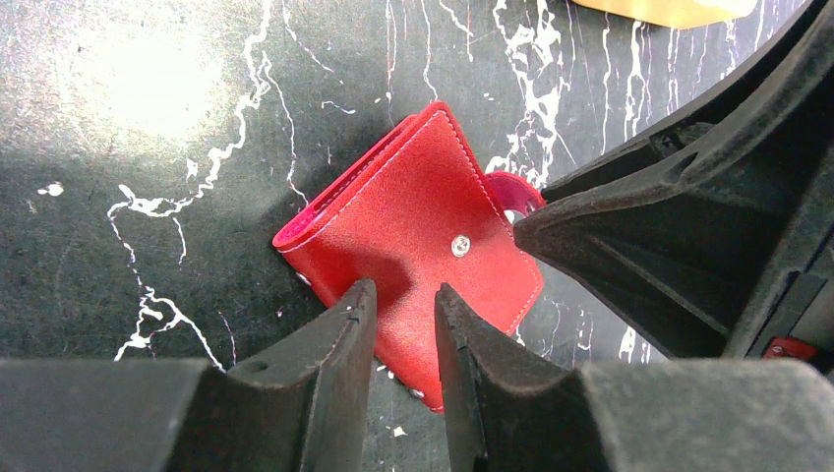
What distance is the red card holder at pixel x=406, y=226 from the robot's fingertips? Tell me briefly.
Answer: About 2.3 cm from the red card holder.
